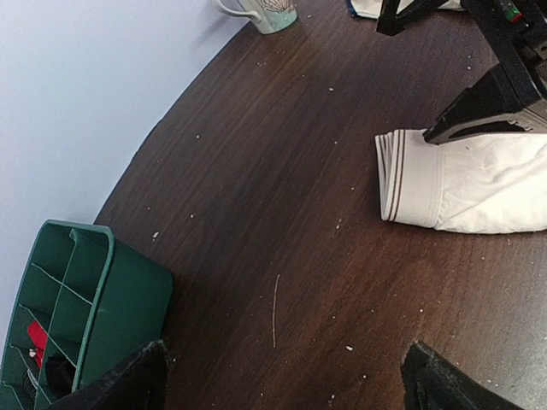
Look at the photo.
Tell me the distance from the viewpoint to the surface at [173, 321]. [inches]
Roughly 9.4 in from the viewpoint.
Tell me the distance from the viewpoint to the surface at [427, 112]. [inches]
Roughly 8.8 in from the viewpoint.
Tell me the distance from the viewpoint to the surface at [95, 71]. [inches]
Roughly 13.0 in from the viewpoint.
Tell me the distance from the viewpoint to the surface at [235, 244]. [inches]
Roughly 9.7 in from the viewpoint.
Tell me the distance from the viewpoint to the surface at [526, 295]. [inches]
Roughly 5.1 in from the viewpoint.
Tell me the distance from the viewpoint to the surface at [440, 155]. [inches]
Roughly 6.5 in from the viewpoint.
